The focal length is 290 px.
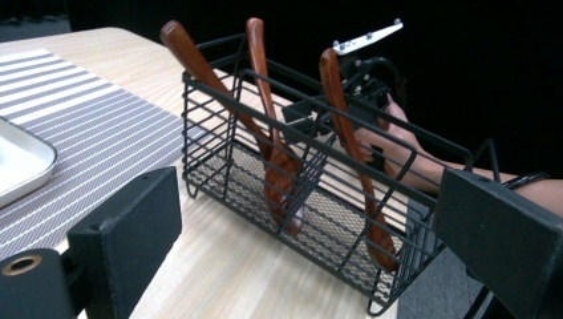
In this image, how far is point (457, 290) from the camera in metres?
1.05

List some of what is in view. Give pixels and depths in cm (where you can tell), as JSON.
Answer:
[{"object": "basket", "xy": [319, 193]}, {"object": "utensils", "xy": [336, 85], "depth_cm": 15.5}]

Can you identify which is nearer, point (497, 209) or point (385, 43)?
point (497, 209)

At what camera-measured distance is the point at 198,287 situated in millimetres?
215

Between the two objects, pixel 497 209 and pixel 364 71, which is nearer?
pixel 497 209

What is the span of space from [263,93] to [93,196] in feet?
0.57

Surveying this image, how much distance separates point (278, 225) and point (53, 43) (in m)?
0.47

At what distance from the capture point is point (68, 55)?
16.97 inches

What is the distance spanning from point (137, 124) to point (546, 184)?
18.54 inches

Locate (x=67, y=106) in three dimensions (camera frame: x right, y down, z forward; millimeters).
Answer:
(-253, -62, 337)

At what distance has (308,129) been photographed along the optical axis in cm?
32.1

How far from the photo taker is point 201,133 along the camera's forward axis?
0.36 m

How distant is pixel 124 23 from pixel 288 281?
5.466 ft

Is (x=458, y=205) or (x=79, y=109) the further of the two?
(x=79, y=109)

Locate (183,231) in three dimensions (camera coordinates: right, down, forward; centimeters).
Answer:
(-8.4, 6.2, 24.9)

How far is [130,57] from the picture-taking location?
472mm

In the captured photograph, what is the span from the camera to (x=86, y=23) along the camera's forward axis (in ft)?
4.40

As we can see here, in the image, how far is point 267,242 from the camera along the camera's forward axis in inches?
10.30
